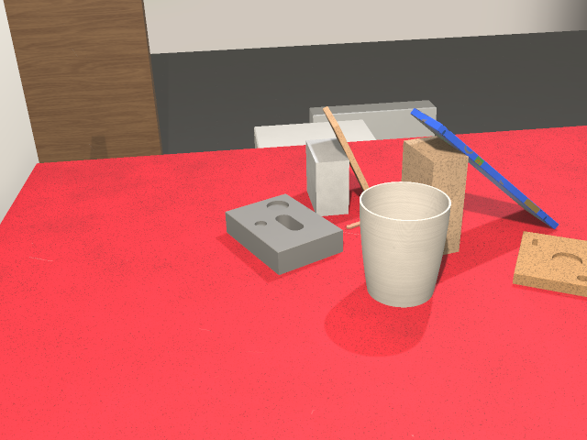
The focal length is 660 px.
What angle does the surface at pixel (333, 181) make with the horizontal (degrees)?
90 degrees
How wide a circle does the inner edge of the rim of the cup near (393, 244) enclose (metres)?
0.07 m
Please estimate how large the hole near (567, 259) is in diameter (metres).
0.03 m
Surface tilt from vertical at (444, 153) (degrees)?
90 degrees
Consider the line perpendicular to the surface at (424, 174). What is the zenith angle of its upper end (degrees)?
90 degrees
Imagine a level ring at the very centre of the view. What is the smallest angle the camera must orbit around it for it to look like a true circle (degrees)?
63 degrees
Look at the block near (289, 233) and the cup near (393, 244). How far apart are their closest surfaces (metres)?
0.05 m
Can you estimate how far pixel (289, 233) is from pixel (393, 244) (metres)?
0.14 m
